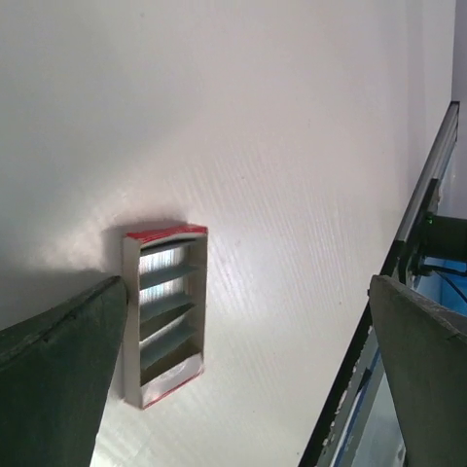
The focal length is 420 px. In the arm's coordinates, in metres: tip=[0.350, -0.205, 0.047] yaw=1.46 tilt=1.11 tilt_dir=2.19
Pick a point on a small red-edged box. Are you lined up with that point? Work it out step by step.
Small red-edged box: at (164, 253)
Going straight down, the gripper lands at: (173, 268)
Error right in the image: about -0.003 m
Error up in the image: about 0.007 m
Image right, in the arm's axes = (cos(yaw), sin(yaw)) = (cos(1.46), sin(1.46)) = (0.111, 0.994)
Image up, in the arm's axes = (-sin(yaw), cos(yaw)) = (-0.994, 0.111)
Move = error right * image right + error up * image up = -0.003 * (0.111, 0.994) + 0.007 * (-0.994, 0.111) = (-0.007, -0.002) m
Target = tip + move = (0.350, -0.205) + (-0.007, -0.002) = (0.343, -0.207) m
Distance to move = sqrt((-0.007)^2 + (-0.002)^2) = 0.007 m
Lined up (within 0.02 m)? 0.007 < 0.02, so yes
